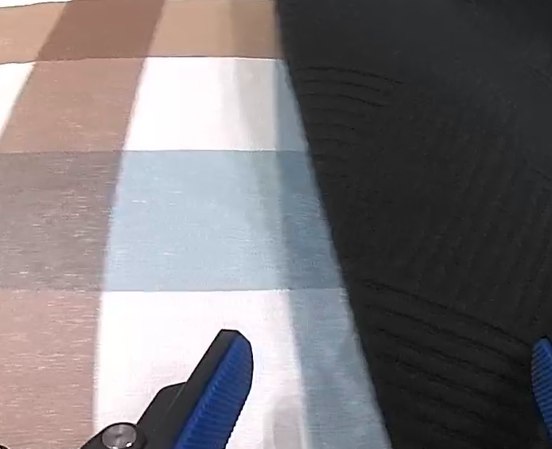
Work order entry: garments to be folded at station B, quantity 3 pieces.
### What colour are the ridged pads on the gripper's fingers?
Blue

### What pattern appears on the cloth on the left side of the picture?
The cloth has a checked pattern of large coloured blocks.

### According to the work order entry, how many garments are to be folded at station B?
The work order entry specifies 3 pieces.

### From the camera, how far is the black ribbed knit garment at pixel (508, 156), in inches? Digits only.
7.0

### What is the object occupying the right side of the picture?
A dark ribbed fabric item

